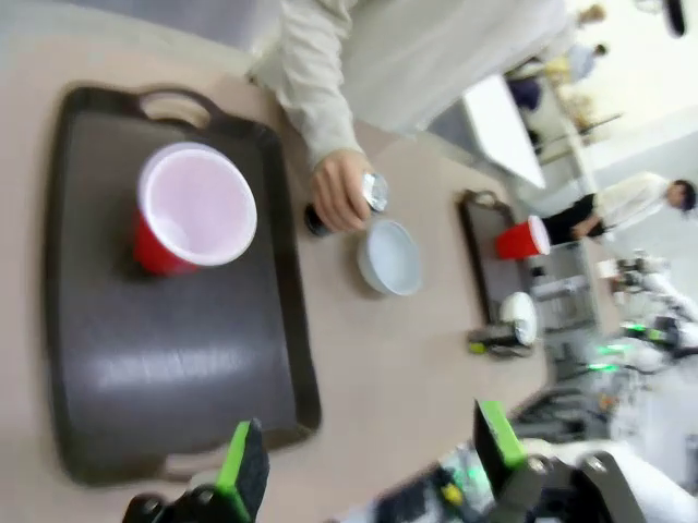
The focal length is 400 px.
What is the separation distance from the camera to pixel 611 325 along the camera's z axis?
2.127 m

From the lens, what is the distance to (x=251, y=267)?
0.441 metres

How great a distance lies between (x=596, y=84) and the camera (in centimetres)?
321.8

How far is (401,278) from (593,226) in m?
2.136

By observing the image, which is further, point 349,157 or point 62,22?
point 62,22

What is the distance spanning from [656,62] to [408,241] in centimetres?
411.2

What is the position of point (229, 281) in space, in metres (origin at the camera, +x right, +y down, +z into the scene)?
(-0.130, 0.015, 0.417)

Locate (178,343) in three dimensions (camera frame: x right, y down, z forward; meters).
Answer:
(-0.167, 0.075, 0.358)

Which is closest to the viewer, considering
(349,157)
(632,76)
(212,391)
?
(212,391)

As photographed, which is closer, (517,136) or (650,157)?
(517,136)

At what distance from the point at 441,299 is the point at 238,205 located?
47.1cm

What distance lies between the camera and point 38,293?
0.271 metres

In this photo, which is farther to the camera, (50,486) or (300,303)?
(300,303)

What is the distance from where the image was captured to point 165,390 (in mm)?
336

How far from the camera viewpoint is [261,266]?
45.1 cm

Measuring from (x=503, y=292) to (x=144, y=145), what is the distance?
81.8 cm

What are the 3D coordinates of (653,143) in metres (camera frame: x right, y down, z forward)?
(2.966, -1.209, 2.888)

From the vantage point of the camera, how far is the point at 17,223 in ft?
0.868

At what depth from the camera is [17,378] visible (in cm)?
23.9

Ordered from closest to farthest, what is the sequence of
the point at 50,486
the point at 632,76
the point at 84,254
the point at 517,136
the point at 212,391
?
the point at 50,486
the point at 84,254
the point at 212,391
the point at 517,136
the point at 632,76

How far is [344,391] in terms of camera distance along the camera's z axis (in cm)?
49.2

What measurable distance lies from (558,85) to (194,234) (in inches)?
157.44

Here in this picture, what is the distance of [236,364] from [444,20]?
0.539 metres
